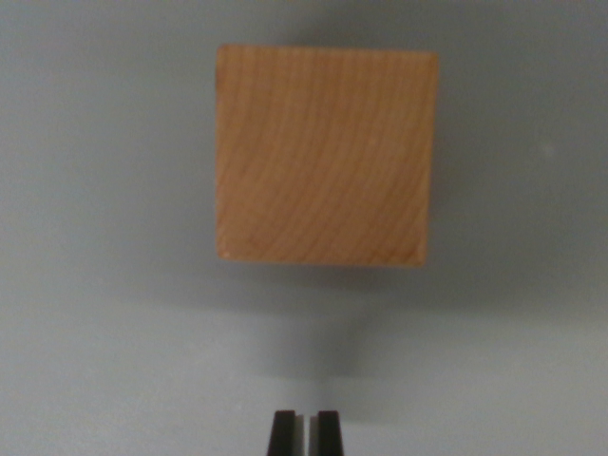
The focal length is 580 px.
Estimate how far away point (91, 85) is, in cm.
15.7
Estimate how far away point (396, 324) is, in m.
0.163
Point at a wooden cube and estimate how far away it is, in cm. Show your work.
Pixel: (324, 130)
Opposite edges: (320, 263), (327, 48)
Size in pixels = sqrt((327 - 320)^2 + (263 - 48)^2) = 215 px
Real size ≈ 4.3 cm
Distance from the camera = focal length * real size / size in pixels = 580 * 4.3 / 215 = 11.6 cm
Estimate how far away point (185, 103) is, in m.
0.157
